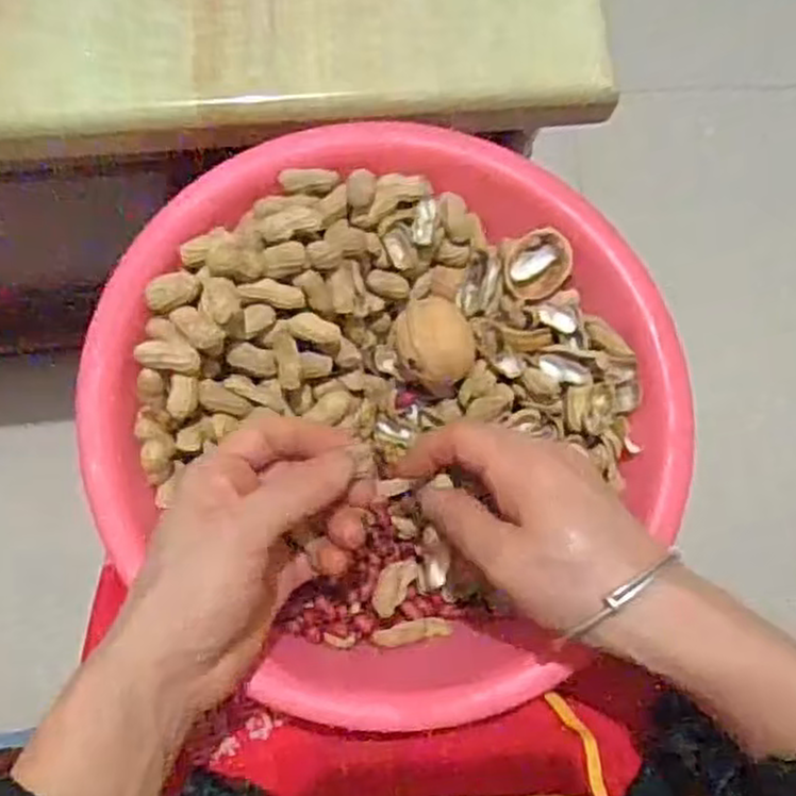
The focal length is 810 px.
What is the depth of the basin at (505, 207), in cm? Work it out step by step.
Endpoints: (74, 425), (693, 425)
Physical size: about 29.1 cm
Size in pixels = 693 - 74 = 619 px
Depth = focal length * physical size / size in pixels = 810 * 29.1 / 619 = 38.1 cm
